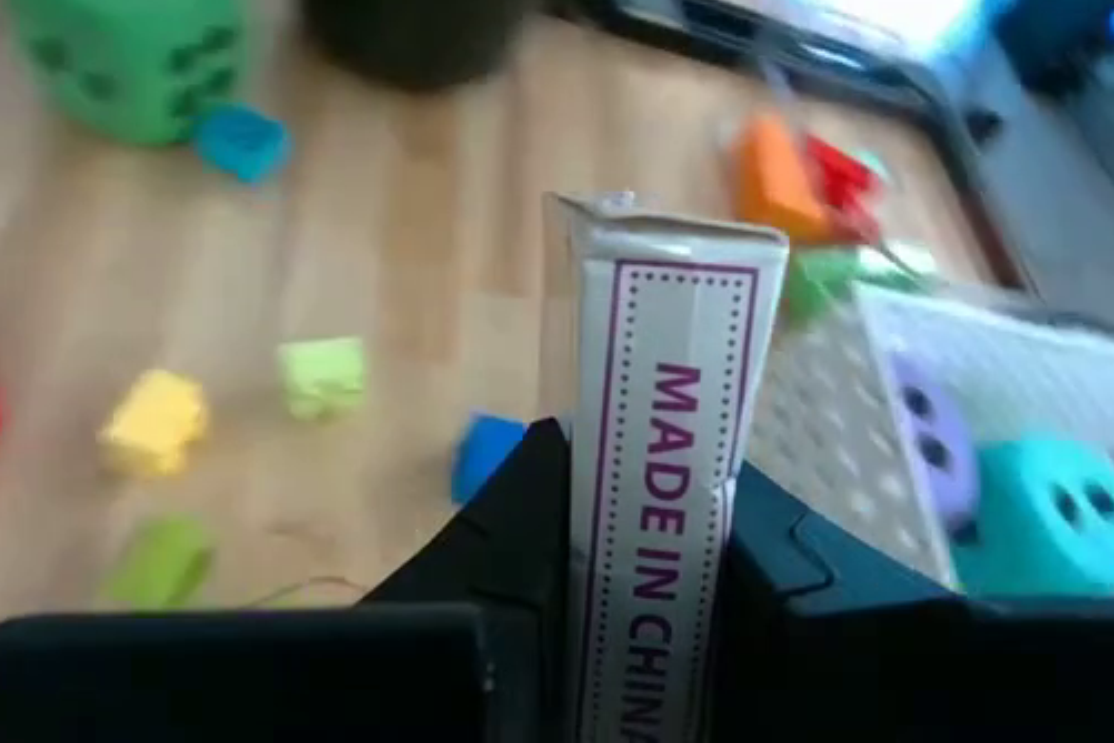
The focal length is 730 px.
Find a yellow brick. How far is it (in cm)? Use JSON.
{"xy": [161, 417], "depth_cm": 27.6}
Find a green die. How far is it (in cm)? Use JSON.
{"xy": [125, 7], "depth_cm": 31.8}
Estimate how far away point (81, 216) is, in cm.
34.2
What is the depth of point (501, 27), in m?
0.438
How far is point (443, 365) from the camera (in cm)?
36.8
